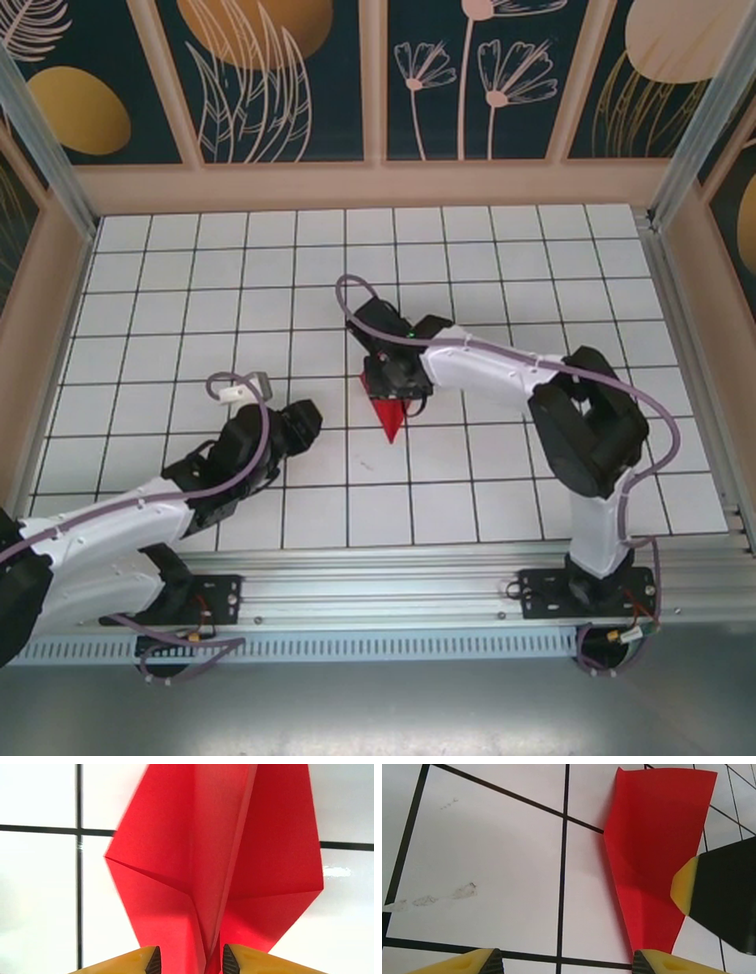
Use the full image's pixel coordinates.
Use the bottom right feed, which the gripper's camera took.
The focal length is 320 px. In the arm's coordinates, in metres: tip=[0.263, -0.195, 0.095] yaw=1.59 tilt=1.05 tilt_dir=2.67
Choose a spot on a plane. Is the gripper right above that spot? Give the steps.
Plane: pixel (654, 854)
Spot straight below the gripper: (454, 972)
Error right in the picture ≈ 0.139 m
Error up in the picture ≈ 0.089 m
Picture right, in the arm's axes = (cos(yaw), sin(yaw)) = (cos(1.59), sin(1.59)) = (-0.019, 1.000)
Picture up, in the arm's axes = (-sin(yaw), cos(yaw)) = (-1.000, -0.019)
Move = error right × picture right + error up × picture up = 0.139 × (-0.019, 1.000) + 0.089 × (-1.000, -0.019) = (-0.092, 0.137) m
Target = tip + move = (0.263, -0.195) + (-0.092, 0.137) = (0.171, -0.058) m
Distance to move = √((-0.092)² + 0.137²) = 0.165 m
Lined up (within 0.02 m)? 0.165 ≥ 0.02, so no
